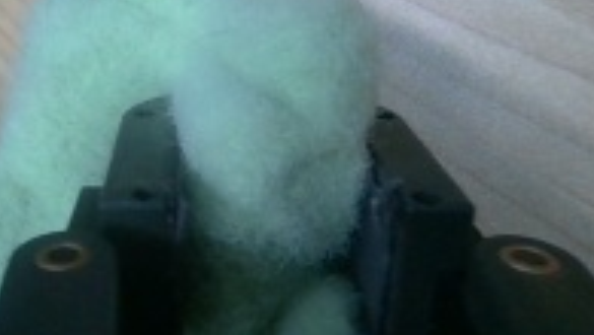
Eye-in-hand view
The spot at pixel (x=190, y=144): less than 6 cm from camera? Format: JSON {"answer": false}
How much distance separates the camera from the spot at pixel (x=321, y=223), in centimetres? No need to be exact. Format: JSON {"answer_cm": 9}
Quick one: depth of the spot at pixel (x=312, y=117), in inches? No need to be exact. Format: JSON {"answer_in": 3}
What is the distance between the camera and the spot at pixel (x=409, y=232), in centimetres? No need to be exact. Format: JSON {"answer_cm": 8}
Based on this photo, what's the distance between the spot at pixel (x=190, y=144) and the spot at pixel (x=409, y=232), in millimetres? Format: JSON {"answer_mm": 28}
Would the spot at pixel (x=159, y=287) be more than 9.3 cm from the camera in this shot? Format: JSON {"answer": false}
